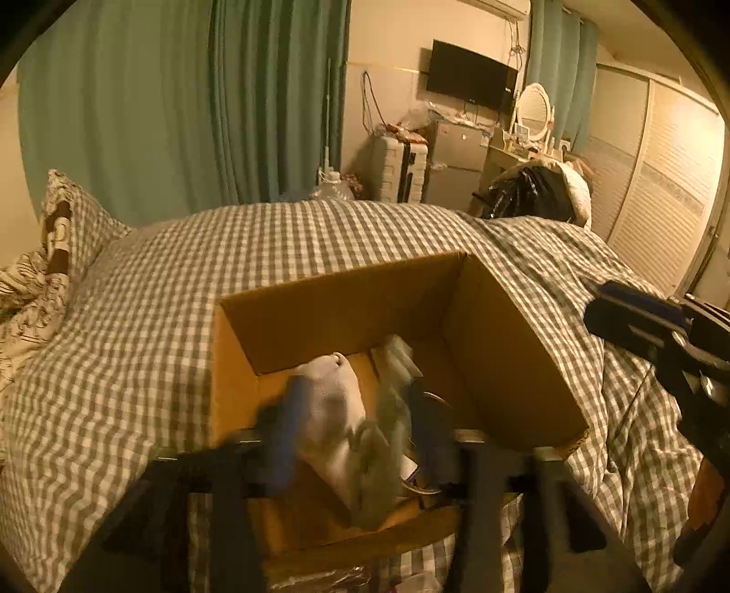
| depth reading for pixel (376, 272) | 22 cm |
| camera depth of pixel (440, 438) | 8 cm |
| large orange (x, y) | not in view |
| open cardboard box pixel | (497, 319) |
